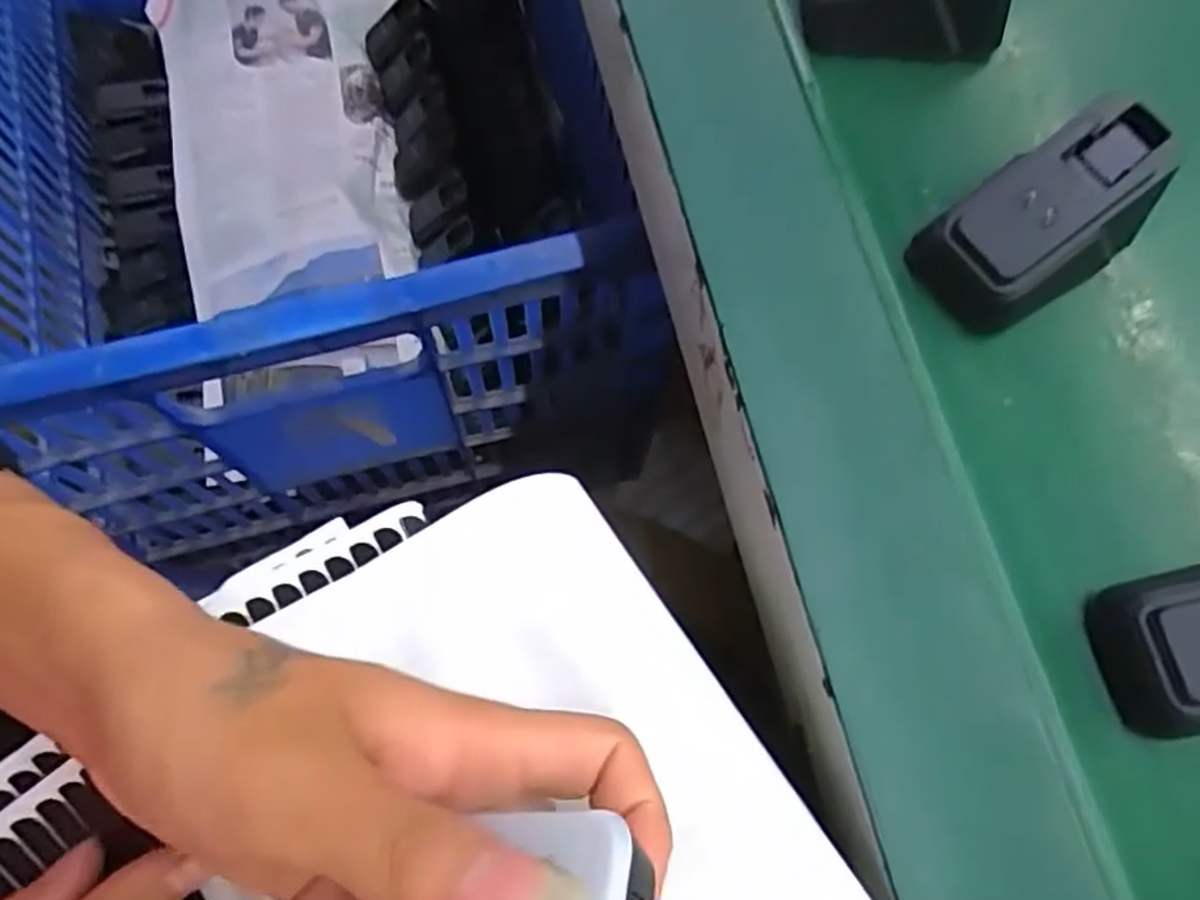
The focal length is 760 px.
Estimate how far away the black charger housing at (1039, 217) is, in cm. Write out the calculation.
Opposite edges: (935, 300), (1170, 130)
Real size ≈ 8.8 cm
Size in pixels = sqrt((1170 - 935)^2 + (300 - 130)^2) = 290 px
Distance = focal length * real size / size in pixels = 760 * 8.8 / 290 = 23.1 cm
